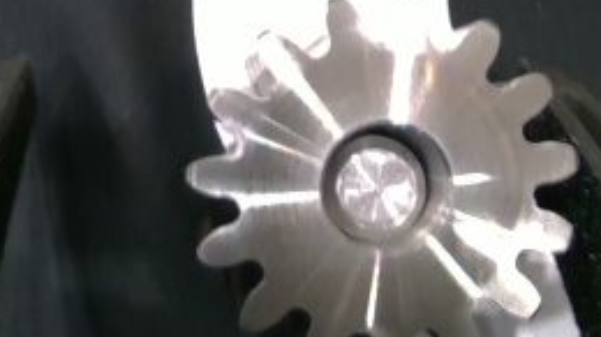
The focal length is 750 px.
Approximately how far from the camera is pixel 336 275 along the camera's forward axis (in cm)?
9.9

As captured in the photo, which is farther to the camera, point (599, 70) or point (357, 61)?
point (599, 70)

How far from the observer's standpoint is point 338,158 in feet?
0.329

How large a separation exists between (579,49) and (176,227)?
81 mm

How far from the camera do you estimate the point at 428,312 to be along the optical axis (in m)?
0.100

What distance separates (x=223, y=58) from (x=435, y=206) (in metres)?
0.049

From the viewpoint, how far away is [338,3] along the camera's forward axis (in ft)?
0.323

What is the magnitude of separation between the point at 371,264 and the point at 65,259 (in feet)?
0.202

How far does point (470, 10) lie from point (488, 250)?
57 millimetres

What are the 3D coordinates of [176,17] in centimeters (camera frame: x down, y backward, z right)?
(-2.8, -13.4, -2.3)

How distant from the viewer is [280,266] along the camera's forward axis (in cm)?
9.9

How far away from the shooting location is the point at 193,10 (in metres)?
0.134

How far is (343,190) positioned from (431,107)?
0.016 meters

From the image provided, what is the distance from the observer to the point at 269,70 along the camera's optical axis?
9.9 centimetres

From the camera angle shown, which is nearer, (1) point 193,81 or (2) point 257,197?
(2) point 257,197

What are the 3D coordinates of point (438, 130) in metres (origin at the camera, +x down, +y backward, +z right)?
(-0.005, -0.100, 0.017)

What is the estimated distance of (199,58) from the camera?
13.0 centimetres

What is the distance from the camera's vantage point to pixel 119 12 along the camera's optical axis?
132 millimetres

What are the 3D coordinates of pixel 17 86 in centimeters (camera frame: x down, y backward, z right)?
(-1.3, -11.0, -4.3)
